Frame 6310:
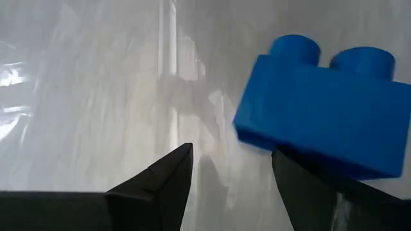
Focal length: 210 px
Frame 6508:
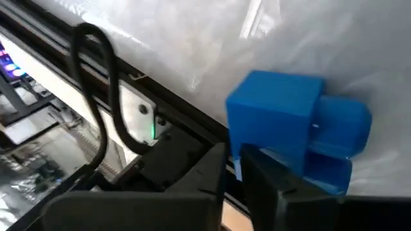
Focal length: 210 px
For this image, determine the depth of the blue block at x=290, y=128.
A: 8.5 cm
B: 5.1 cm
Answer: A: 8.5 cm
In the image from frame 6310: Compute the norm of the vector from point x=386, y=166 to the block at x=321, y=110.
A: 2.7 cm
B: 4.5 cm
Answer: A: 2.7 cm
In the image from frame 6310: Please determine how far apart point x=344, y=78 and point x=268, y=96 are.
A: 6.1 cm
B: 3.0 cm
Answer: B: 3.0 cm
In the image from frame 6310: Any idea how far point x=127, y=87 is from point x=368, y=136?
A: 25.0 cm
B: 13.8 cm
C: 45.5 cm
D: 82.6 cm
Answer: B: 13.8 cm
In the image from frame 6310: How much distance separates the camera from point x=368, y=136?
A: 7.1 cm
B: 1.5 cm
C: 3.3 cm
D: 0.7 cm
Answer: A: 7.1 cm
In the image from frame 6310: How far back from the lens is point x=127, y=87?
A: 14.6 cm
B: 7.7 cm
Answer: A: 14.6 cm
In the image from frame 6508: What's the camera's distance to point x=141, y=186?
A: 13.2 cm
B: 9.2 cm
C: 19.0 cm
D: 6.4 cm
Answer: A: 13.2 cm
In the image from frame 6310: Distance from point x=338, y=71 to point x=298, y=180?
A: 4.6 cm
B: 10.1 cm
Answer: A: 4.6 cm
